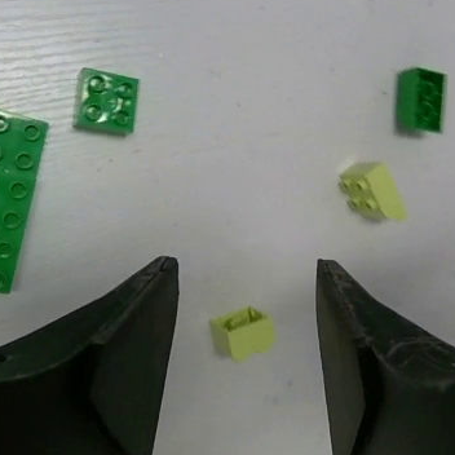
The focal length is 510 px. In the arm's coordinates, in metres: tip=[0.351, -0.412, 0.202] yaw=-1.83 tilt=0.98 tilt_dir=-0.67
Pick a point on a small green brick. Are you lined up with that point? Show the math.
Small green brick: at (107, 97)
Spot straight below the gripper: (103, 235)
Gap right in the picture ≈ -0.002 m
Gap up in the picture ≈ 0.079 m
Picture right, in the arm's axes = (cos(yaw), sin(yaw)) = (cos(-1.83), sin(-1.83)) = (-0.256, -0.967)
Picture up, in the arm's axes = (-sin(yaw), cos(yaw)) = (0.967, -0.256)
Move = gap right × picture right + gap up × picture up = -0.002 × (-0.256, -0.967) + 0.079 × (0.967, -0.256) = (0.077, -0.018) m
Goal = tip + move = (0.351, -0.412) + (0.077, -0.018) = (0.428, -0.430) m
Length of the move = √(0.077² + (-0.018)²) = 0.079 m
Lined up (within 0.02 m)? 0.079 ≥ 0.02, so no
